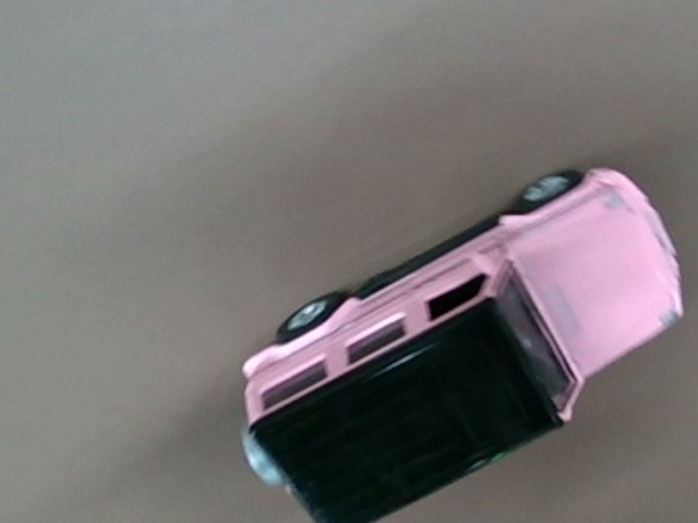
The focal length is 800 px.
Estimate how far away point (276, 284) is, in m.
0.242
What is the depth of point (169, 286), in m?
0.239
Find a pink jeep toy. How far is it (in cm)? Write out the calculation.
Location: (395, 384)
Endpoints: (251, 460), (668, 239)
Span in pixels = √((668 − 251)² + (460 − 239)²) = 472 px
Actual span ≈ 12.9 cm
Depth = focal length × actual span / span in pixels = 800 × 12.9 / 472 = 21.9 cm
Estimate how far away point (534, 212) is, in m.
0.223
